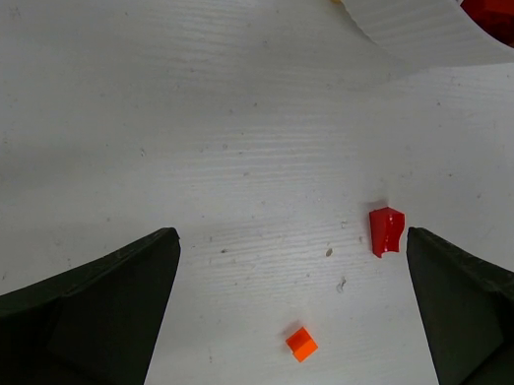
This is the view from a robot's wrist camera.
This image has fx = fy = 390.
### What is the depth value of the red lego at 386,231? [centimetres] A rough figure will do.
About 26 cm

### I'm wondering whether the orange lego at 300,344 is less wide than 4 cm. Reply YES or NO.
YES

